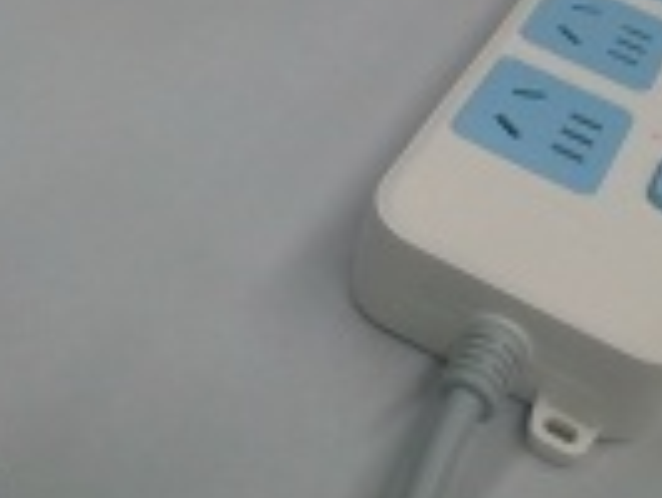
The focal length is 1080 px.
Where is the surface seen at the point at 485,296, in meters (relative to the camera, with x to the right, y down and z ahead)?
(0.030, 0.009, 0.208)

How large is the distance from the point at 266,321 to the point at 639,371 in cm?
7.7

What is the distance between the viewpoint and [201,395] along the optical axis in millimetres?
216

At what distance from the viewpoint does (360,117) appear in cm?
27.5

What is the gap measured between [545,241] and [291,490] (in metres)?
0.069

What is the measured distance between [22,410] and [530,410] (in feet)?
0.326

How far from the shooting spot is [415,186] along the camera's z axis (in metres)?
0.220

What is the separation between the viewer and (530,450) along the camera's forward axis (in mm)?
217

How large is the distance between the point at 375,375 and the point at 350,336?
0.011 m

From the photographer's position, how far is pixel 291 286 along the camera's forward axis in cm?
23.6

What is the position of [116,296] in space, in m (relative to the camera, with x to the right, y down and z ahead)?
(-0.044, 0.010, 0.229)

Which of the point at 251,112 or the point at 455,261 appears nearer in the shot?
the point at 455,261

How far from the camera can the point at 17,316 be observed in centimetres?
22.2

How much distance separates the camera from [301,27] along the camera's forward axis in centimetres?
29.6

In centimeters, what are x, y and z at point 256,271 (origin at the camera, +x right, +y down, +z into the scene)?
(-1.6, 0.5, 23.7)

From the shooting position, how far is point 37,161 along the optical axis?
249mm

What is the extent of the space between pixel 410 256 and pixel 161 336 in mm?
53

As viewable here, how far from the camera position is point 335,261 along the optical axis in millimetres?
242

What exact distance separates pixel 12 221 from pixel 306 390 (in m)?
0.075
